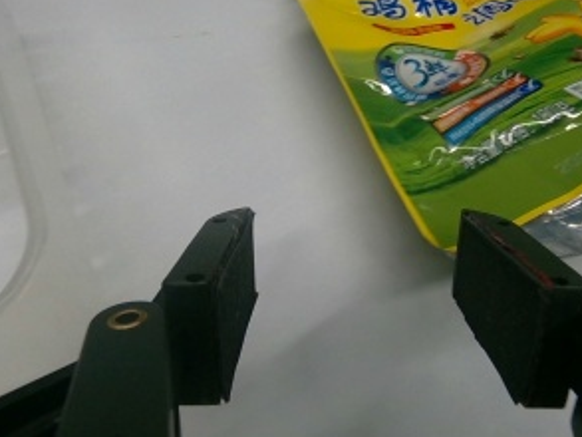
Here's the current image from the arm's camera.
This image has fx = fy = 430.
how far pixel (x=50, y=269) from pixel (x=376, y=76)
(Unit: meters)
0.129 m
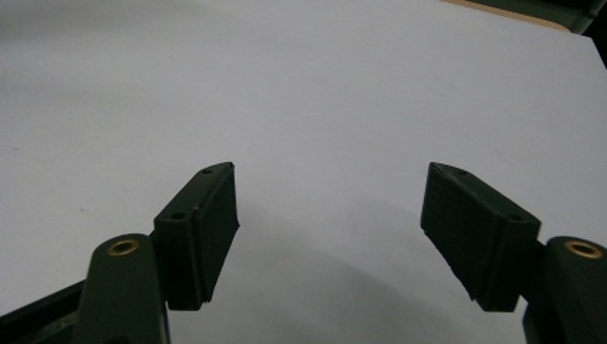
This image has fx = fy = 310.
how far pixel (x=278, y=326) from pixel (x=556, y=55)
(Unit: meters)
0.306 m
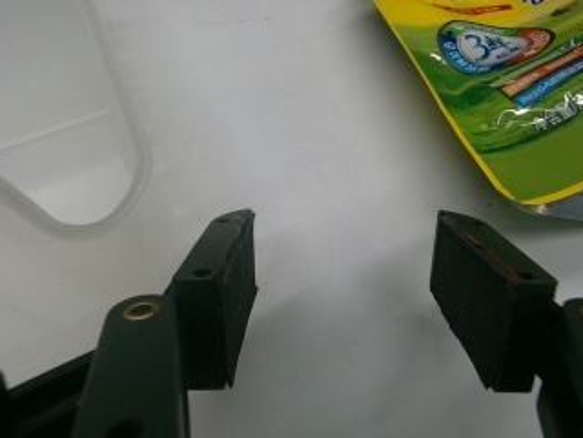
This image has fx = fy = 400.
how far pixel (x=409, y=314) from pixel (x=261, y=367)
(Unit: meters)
0.044 m
